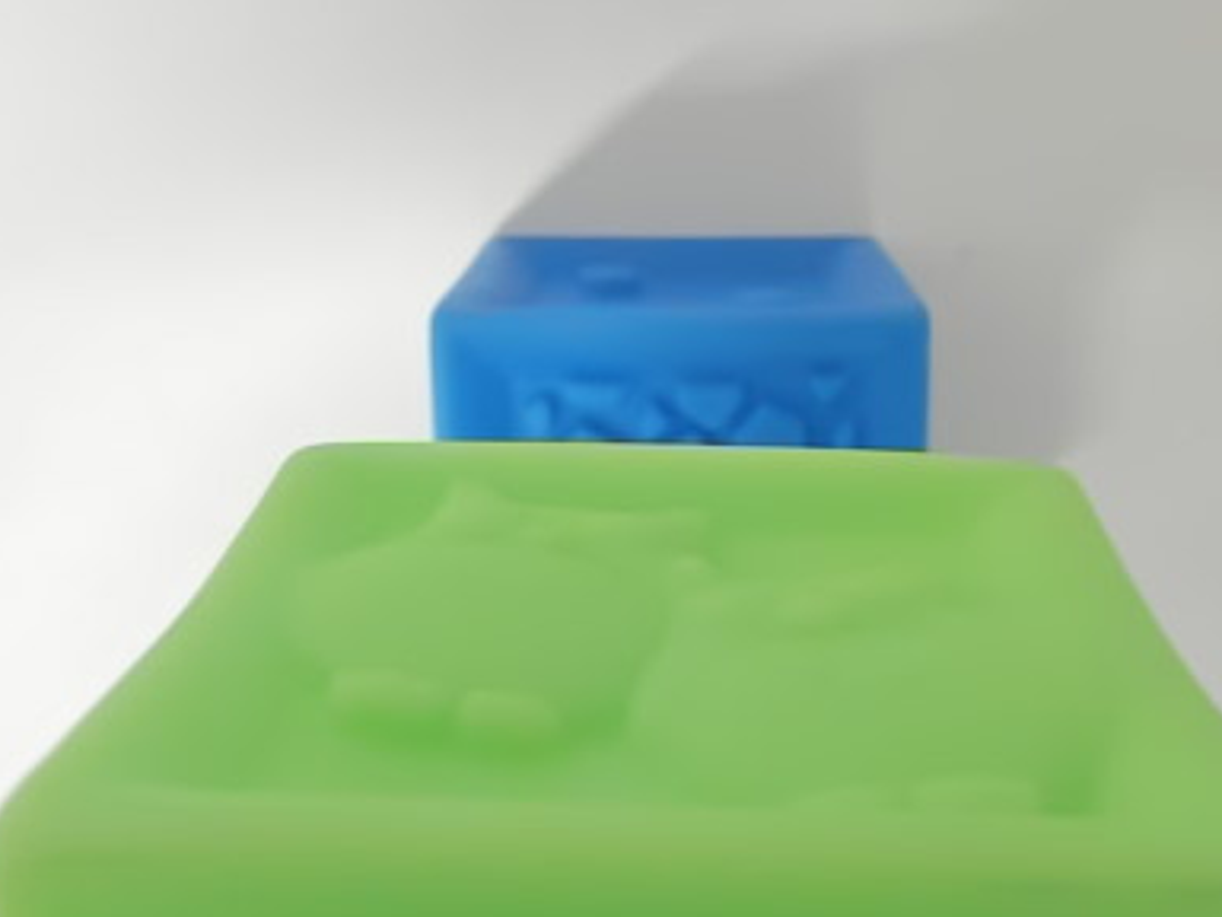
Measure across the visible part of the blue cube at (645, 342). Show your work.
Actual size ≈ 5.3 cm
Opposite edges: (434, 342), (927, 342)
Size in the image = 927 - 434 = 493 px
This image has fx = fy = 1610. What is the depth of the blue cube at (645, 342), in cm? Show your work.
Distance from the camera = focal length · actual size / size in the image = 1610 · 5.3 / 493 = 17.3 cm
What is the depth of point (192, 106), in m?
0.214
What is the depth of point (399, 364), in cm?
22.4
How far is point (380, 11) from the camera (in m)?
0.211
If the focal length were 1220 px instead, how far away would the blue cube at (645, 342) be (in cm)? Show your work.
Distance from the camera = focal length · actual size / size in the image = 1220 · 5.3 / 493 = 13.1 cm
